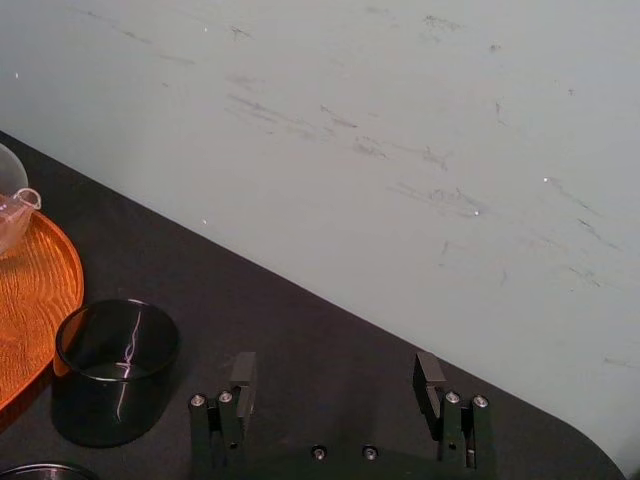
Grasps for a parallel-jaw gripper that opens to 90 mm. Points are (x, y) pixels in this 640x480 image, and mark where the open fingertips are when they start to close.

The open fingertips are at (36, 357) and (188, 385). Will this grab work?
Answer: Yes

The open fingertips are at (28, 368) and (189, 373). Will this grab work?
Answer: Yes

